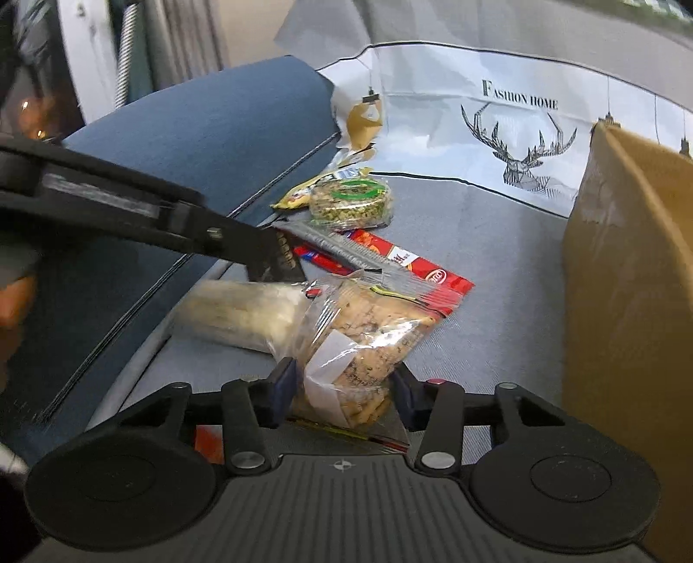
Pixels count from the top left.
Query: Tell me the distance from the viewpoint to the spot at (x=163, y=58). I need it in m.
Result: 0.488 m.
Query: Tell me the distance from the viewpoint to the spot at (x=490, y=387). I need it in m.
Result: 0.179 m.
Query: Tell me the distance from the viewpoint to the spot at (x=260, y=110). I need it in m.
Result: 0.296 m.
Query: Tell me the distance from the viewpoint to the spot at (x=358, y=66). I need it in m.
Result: 0.381 m.
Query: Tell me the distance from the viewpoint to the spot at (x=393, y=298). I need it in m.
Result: 0.130 m.
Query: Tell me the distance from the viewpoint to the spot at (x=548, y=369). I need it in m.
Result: 0.181 m.
